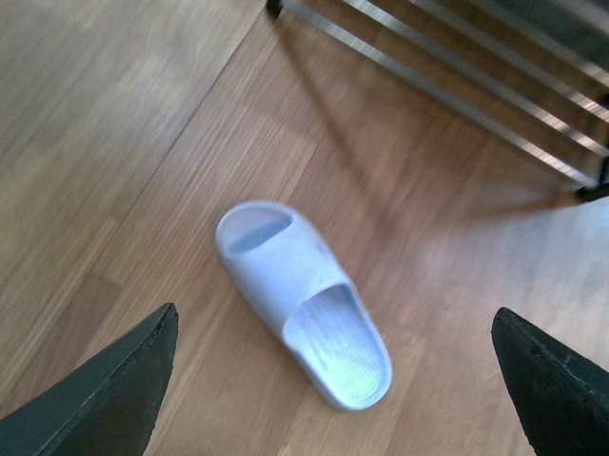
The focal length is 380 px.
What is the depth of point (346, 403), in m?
0.366
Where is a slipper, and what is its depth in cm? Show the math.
Pixel: (280, 261)
Edges: (240, 203), (373, 403)
Apparent size = sqrt((373 - 240)**2 + (403 - 203)**2) = 240 px
Actual size ~ 24.0 cm
Distance from the camera = focal length * actual size / apparent size = 380 * 24.0 / 240 = 38.0 cm
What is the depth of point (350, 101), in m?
0.472
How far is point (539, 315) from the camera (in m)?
0.464
